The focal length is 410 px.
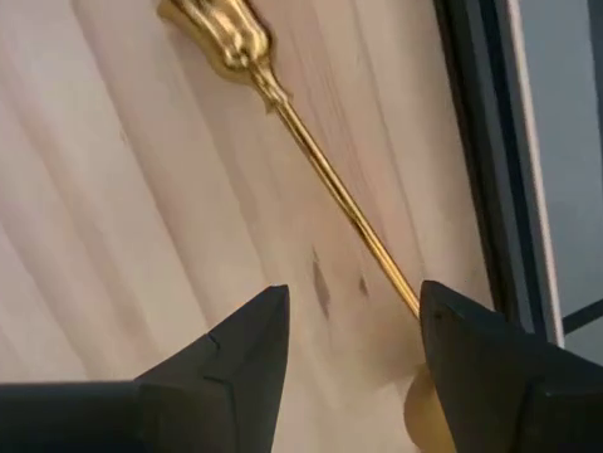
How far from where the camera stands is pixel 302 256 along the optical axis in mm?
179

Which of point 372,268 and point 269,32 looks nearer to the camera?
point 269,32

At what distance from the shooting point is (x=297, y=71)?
15.9 cm

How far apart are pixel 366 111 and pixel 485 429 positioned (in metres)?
0.130

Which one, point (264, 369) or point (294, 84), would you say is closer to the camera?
point (264, 369)

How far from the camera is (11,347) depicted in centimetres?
16.0

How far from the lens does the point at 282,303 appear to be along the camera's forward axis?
8.9 cm

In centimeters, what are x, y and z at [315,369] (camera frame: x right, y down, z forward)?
(0.7, 6.9, 19.7)

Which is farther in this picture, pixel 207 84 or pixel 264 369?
pixel 207 84

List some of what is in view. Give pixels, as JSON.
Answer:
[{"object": "fallen brass holder", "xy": [299, 140]}]

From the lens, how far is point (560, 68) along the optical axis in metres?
1.128

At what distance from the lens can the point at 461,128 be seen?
0.181m

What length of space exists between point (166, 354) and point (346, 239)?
0.091 m

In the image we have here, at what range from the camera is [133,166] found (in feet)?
0.505

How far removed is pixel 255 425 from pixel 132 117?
121mm

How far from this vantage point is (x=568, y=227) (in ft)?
4.163

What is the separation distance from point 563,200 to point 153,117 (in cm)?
140.3

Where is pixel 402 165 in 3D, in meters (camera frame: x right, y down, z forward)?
(0.045, -0.027, 0.180)
